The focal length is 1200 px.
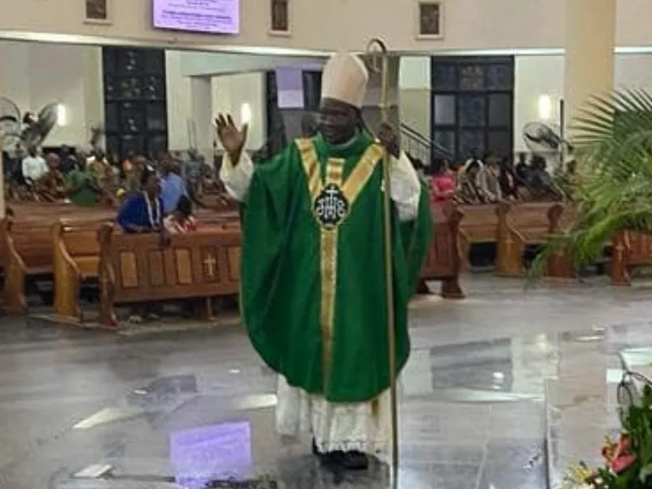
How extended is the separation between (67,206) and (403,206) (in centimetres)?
1156

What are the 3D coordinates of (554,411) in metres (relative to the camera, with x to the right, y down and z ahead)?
(1.12, 0.81, 5.83)

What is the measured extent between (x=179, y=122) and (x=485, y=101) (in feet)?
18.7

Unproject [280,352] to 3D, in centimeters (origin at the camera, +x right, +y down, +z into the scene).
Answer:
(-19, 46, 513)

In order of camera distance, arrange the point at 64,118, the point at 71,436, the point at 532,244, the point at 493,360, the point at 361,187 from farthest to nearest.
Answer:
the point at 64,118, the point at 532,244, the point at 493,360, the point at 71,436, the point at 361,187

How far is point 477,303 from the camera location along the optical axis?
1164 centimetres

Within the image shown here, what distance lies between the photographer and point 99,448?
5741 mm

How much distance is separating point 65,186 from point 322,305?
43.7ft

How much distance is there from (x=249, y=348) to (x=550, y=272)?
5709 millimetres

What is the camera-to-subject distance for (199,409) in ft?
21.5

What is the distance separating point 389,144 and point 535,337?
4.99m

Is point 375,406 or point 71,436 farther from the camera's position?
point 71,436

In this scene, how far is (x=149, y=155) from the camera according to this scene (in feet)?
70.1

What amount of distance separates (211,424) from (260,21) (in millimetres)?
13482

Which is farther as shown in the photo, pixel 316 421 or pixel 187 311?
pixel 187 311

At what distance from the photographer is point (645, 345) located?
868cm

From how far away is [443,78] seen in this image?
73.5 ft

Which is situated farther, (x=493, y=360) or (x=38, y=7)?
(x=38, y=7)

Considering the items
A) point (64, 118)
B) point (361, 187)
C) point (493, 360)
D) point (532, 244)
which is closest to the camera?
point (361, 187)

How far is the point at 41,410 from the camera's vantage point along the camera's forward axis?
6.91m

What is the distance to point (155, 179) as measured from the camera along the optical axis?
36.3 ft

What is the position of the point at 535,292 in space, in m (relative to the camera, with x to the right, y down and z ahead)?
(2.18, 0.51, 12.48)

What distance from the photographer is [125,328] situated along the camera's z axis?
10056 millimetres
